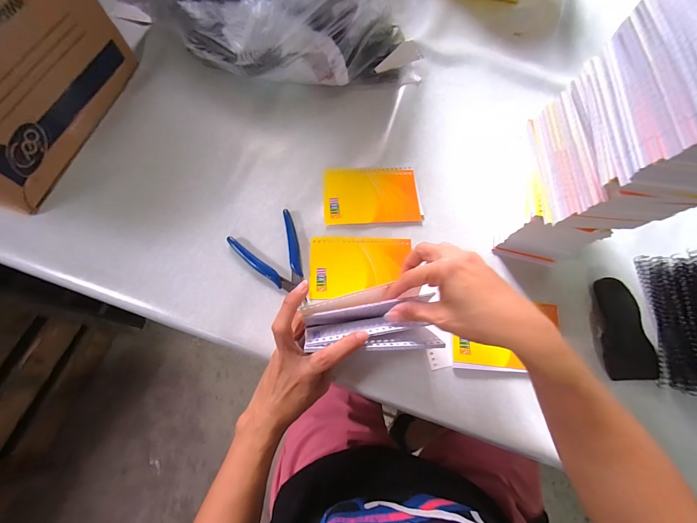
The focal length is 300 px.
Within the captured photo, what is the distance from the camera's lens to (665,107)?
19.7cm

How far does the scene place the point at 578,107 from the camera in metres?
0.27

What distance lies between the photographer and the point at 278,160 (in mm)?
426

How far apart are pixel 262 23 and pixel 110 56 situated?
0.715ft

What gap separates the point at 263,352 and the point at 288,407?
0.262 feet

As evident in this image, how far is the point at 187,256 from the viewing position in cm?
36.7

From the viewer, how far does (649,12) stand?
0.21 m

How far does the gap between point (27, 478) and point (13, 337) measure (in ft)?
1.32

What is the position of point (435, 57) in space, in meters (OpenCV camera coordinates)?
(0.144, -0.335, 0.493)

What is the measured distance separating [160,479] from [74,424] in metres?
0.32

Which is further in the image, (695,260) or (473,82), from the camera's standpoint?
(473,82)

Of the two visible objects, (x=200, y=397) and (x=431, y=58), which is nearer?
(x=431, y=58)

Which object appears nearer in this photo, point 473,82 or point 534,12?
point 473,82

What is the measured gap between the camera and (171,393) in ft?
3.25

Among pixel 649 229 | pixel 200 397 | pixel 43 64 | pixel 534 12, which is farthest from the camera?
pixel 200 397

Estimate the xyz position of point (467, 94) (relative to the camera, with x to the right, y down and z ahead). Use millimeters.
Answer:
(191, -268, 481)

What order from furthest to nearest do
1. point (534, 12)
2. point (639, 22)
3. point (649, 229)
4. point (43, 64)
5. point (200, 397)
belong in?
point (200, 397) > point (534, 12) > point (649, 229) > point (43, 64) > point (639, 22)

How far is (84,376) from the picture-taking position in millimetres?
950

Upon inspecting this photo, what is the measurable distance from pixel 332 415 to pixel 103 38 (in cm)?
60.9

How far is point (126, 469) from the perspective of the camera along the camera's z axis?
0.92 metres

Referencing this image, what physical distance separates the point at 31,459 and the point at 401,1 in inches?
57.17

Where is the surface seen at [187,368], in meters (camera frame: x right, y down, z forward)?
(-0.539, 0.359, 1.004)

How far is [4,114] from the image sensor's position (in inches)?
12.86
